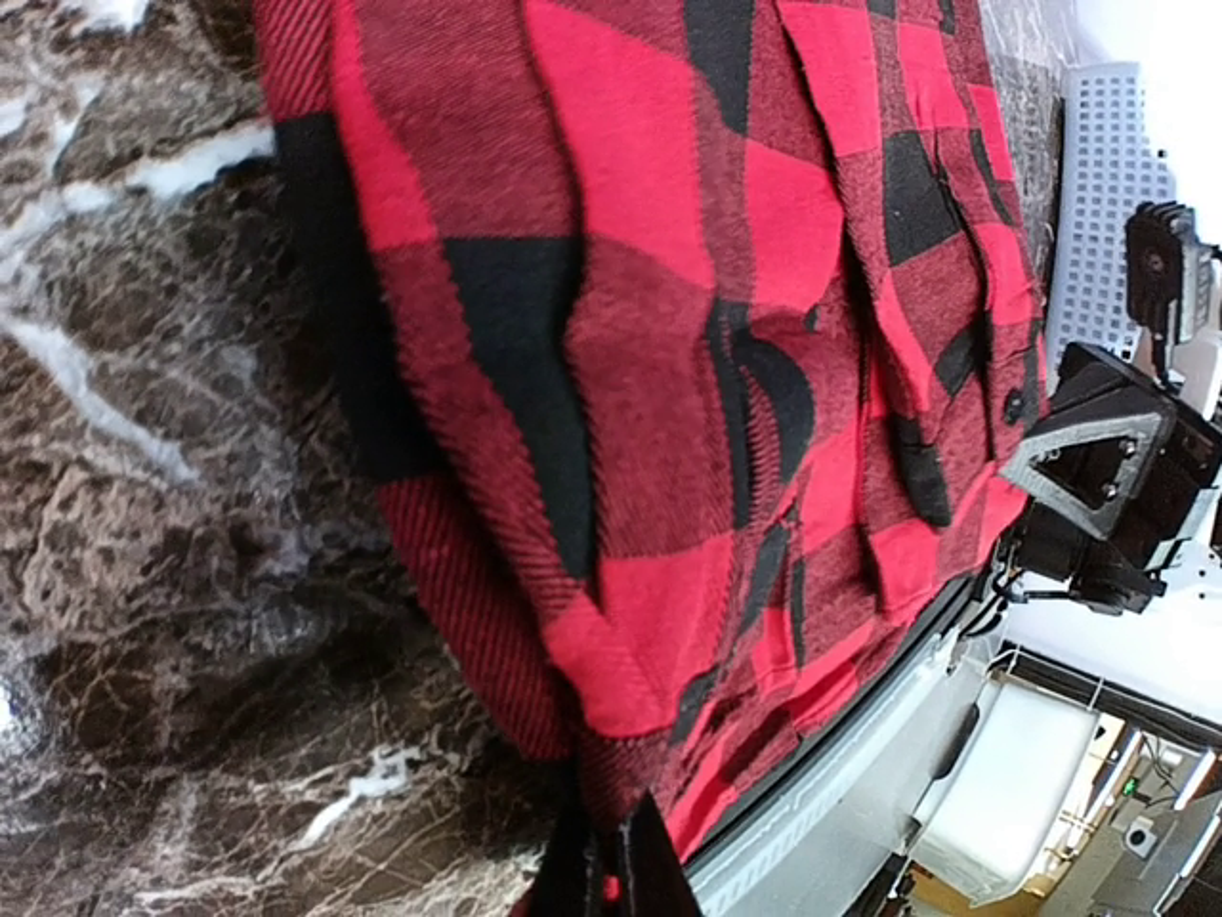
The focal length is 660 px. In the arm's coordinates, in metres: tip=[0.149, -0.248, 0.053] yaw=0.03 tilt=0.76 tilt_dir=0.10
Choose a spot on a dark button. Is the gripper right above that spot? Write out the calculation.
Dark button: pixel (1016, 402)
Where the gripper would land: (456, 682)
Offset right in the picture ≈ 0.199 m
Offset up in the picture ≈ 0.028 m
Picture right, in the arm's axes = (cos(yaw), sin(yaw)) = (cos(0.03), sin(0.03)) = (1.000, 0.030)
Picture up, in the arm's axes = (-sin(yaw), cos(yaw)) = (-0.030, 1.000)
Move = offset right · picture right + offset up · picture up = 0.199 · (1.000, 0.030) + 0.028 · (-0.030, 1.000) = (0.198, 0.034) m
Goal = tip + move = (0.149, -0.248) + (0.198, 0.034) = (0.347, -0.214) m
Distance to move = √(0.198² + 0.034²) = 0.201 m
Lined up (within 0.02 m)? 0.201 ≥ 0.02, so no
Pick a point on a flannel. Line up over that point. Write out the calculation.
Flannel: pixel (676, 291)
Where the gripper would land: (456, 682)
Offset right in the picture ≈ 0.027 m
Offset up in the picture ≈ 0.073 m
Picture right, in the arm's axes = (cos(yaw), sin(yaw)) = (cos(0.03), sin(0.03)) = (1.000, 0.030)
Picture up, in the arm's axes = (-sin(yaw), cos(yaw)) = (-0.030, 1.000)
Move = offset right · picture right + offset up · picture up = 0.027 · (1.000, 0.030) + 0.073 · (-0.030, 1.000) = (0.025, 0.074) m
Goal = tip + move = (0.149, -0.248) + (0.025, 0.074) = (0.174, -0.174) m
Distance to move = √(0.025² + 0.074²) = 0.078 m
Already lined up (within 0.02 m)? 0.078 ≥ 0.02, so no
